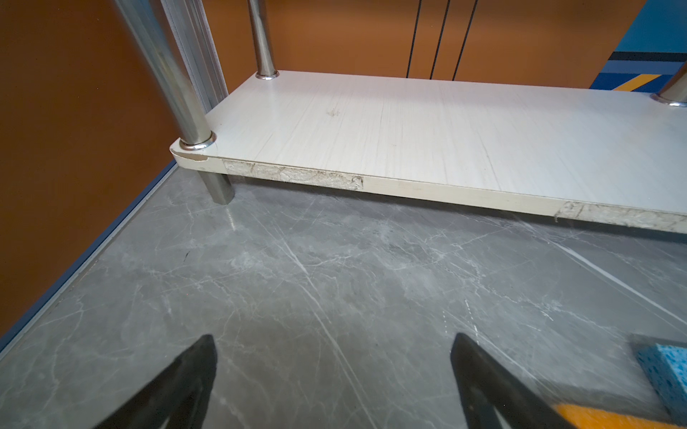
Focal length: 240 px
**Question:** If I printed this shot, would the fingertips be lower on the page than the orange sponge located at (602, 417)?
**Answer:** No.

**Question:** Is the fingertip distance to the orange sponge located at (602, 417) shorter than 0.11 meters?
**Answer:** No.

